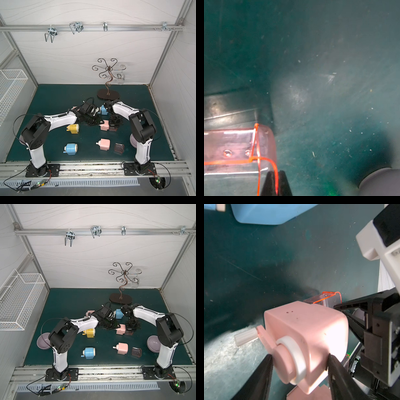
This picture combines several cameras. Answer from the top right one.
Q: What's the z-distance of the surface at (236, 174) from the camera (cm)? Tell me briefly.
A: About 11.3 cm from the camera.
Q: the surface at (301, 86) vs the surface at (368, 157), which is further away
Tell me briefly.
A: The surface at (368, 157) lies farther out.
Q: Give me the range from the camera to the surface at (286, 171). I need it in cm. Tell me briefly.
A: The camera is 14.1 cm from the surface at (286, 171).
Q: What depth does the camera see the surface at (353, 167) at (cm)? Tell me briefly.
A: The surface at (353, 167) sits about 18.3 cm away.
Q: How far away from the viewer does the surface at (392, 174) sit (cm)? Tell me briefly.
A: I'd estimate 17.4 cm.
